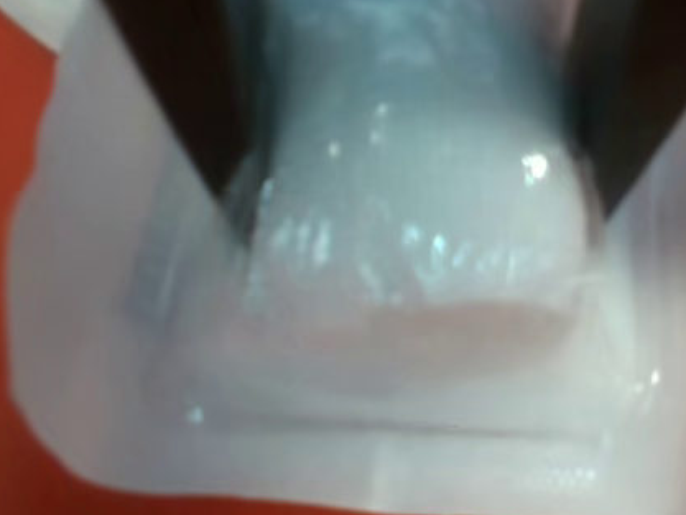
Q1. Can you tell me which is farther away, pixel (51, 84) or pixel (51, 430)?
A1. pixel (51, 84)

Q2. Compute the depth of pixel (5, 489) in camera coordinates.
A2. 10.9 cm

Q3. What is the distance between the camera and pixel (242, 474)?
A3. 9.4 cm

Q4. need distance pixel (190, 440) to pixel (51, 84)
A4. 5.9 cm

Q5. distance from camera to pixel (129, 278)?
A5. 10.4 cm

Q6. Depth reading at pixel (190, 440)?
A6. 9.5 cm

